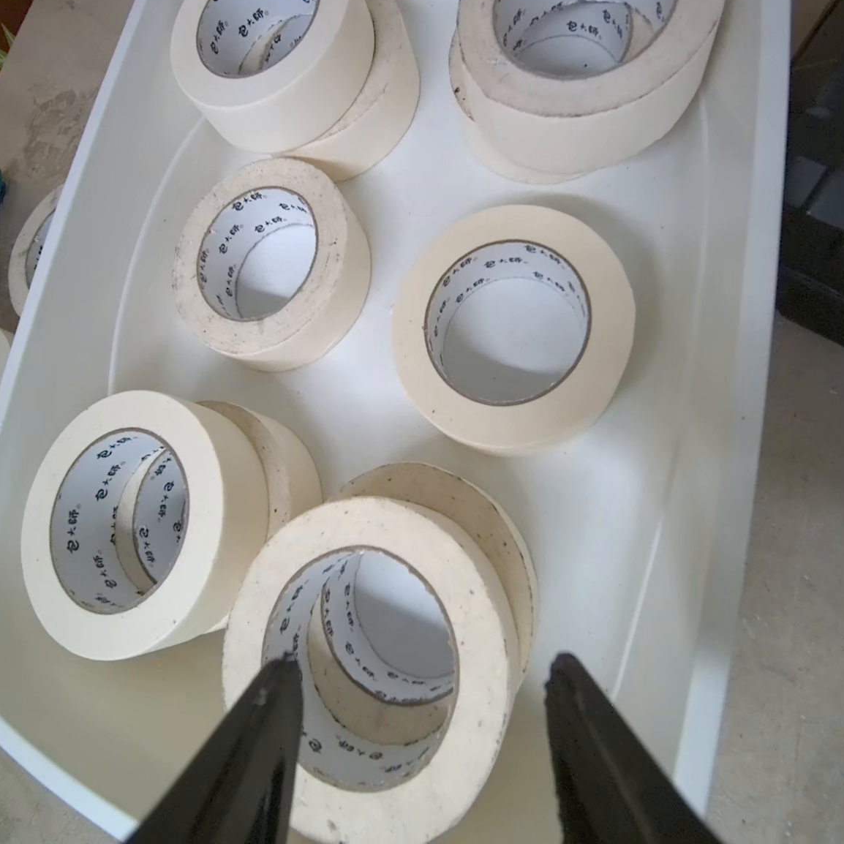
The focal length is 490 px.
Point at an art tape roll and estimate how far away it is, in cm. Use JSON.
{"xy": [276, 196], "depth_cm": 30.4}
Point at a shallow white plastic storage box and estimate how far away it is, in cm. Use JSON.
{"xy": [632, 507], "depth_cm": 23.4}
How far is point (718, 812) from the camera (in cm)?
21.0
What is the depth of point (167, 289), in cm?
31.8
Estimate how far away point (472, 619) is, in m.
0.181
